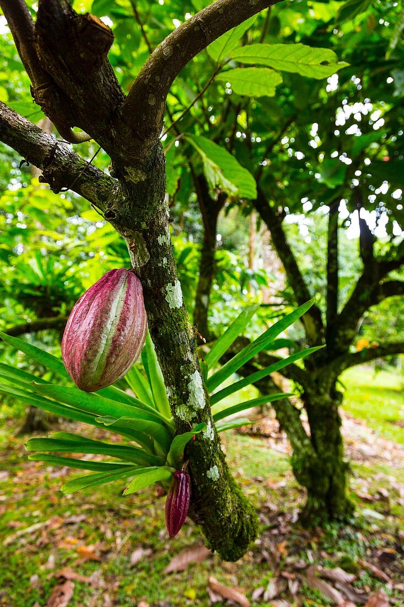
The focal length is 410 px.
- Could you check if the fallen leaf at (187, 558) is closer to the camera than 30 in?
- no
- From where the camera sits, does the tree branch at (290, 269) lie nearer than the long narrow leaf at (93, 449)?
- no
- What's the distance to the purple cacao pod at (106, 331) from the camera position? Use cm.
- 49.3 cm
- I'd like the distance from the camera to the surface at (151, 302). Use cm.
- 54.3 cm
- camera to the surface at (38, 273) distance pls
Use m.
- 1.730 m
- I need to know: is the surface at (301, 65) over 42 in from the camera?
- no
